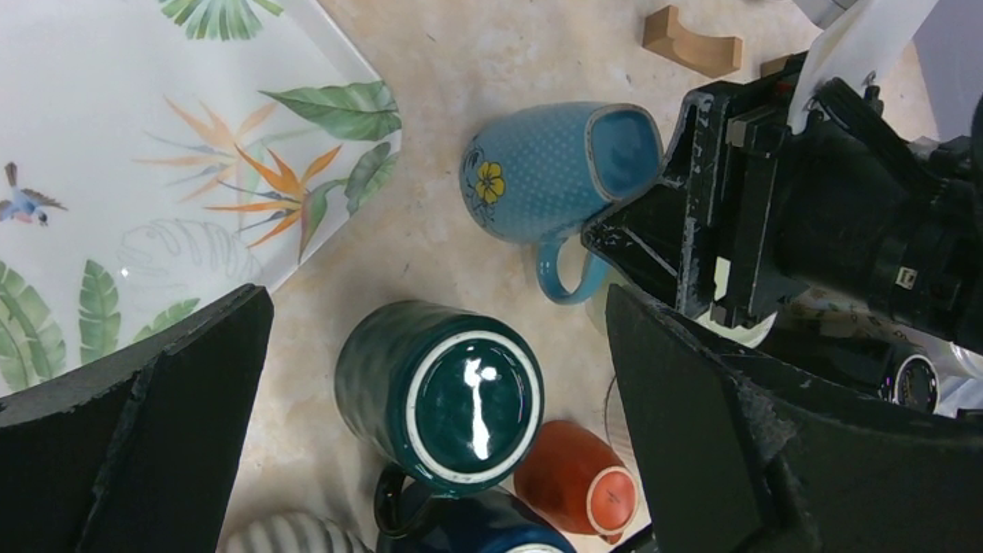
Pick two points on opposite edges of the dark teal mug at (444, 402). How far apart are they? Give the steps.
True size ≈ 9.9 cm
Opposite edges: (409, 300), (474, 491)
Size in pixels = √((474 − 409)² + (491 − 300)²) = 202 px
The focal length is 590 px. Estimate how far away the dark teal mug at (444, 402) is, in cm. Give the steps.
Depth = focal length × true size / size in pixels = 590 × 9.9 / 202 = 28.9 cm
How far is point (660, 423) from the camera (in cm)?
11.4
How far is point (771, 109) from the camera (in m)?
0.206
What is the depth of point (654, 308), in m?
0.123
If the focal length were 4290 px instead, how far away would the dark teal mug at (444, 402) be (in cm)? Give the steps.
Depth = focal length × true size / size in pixels = 4290 × 9.9 / 202 = 210.3 cm
